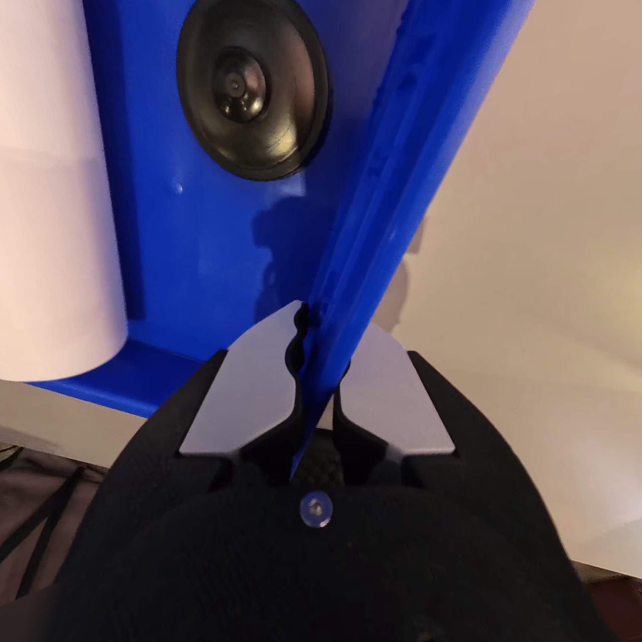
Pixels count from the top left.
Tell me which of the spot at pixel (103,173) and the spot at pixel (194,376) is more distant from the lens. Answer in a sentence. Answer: It would be the spot at pixel (103,173).
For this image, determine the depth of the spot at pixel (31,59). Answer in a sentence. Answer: I'd estimate 9.8 centimetres.
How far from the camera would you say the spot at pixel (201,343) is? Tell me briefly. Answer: Somewhere near 20.7 centimetres.
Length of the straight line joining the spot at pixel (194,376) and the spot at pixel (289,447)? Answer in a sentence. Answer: My estimate is 3.8 centimetres.
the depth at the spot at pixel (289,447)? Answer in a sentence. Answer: It's roughly 7.4 centimetres from the lens.
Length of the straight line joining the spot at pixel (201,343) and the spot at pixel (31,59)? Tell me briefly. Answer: 15.7 centimetres
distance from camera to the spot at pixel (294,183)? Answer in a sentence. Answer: It's about 14.2 centimetres away.
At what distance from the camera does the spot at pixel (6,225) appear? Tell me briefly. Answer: Close to 11.4 centimetres.
